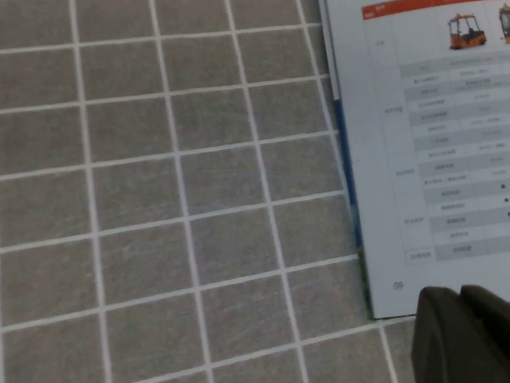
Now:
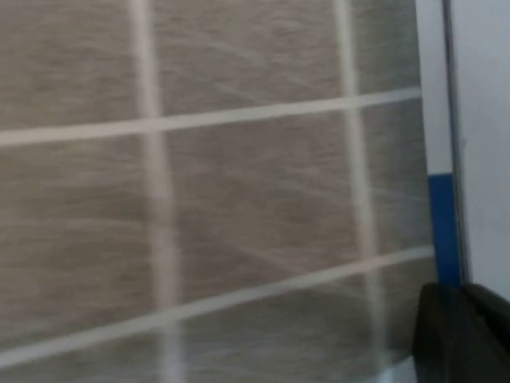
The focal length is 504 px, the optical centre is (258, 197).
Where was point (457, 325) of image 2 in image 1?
on the gripper
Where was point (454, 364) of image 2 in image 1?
on the gripper
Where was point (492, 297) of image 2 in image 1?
on the gripper
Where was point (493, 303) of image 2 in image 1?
on the gripper
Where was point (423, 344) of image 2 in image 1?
on the gripper
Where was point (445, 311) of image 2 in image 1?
on the gripper
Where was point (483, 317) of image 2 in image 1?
on the gripper
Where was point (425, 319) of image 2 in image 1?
on the gripper
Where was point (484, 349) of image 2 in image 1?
on the gripper
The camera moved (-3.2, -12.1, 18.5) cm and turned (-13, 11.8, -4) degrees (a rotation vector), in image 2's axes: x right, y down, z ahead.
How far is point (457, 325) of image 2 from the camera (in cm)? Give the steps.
In image 1: it moves with the camera, so can't triangulate
Depth by eye ≈ 9.1 cm
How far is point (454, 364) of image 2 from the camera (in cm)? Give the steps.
In image 1: it moves with the camera, so can't triangulate
Depth by eye ≈ 8.0 cm
